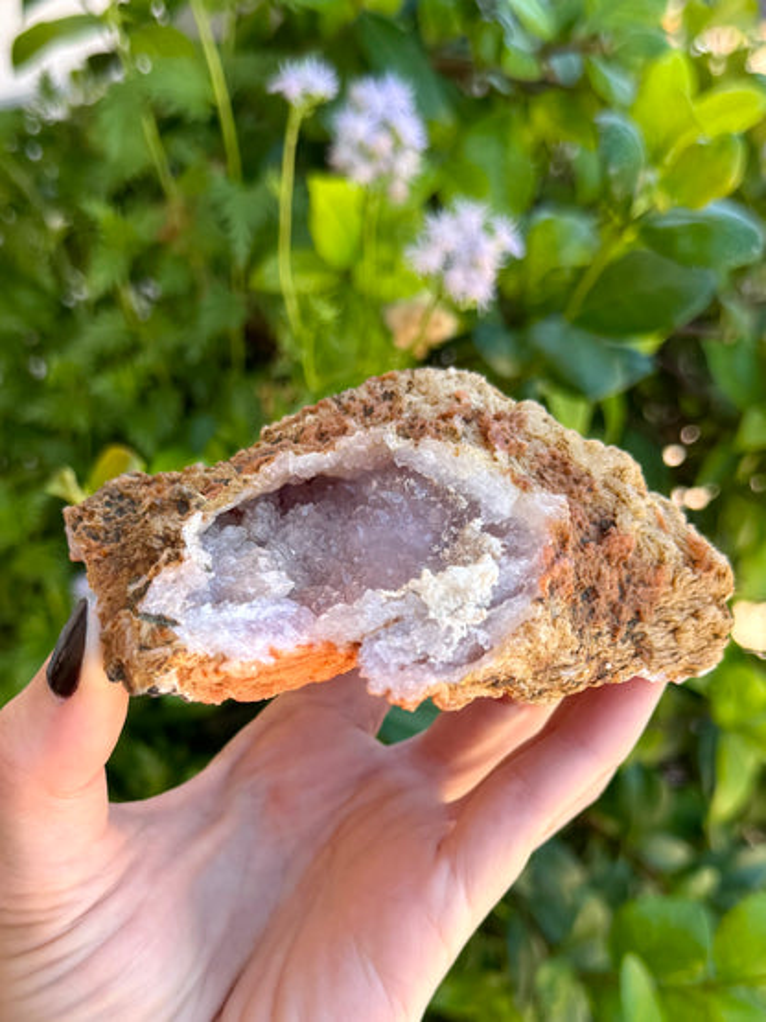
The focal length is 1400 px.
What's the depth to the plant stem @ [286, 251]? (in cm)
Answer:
49.4 cm
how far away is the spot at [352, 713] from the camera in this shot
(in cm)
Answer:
48.9 cm
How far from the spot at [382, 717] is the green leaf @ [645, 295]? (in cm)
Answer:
17.7 cm
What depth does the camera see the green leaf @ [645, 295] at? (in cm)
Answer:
49.8 cm
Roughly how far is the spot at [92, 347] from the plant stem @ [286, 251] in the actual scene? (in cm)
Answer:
10.2 cm
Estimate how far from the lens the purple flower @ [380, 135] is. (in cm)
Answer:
48.0 cm
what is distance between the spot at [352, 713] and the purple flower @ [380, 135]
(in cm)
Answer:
20.0 cm
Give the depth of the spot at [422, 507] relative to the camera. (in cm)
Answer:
37.9 cm
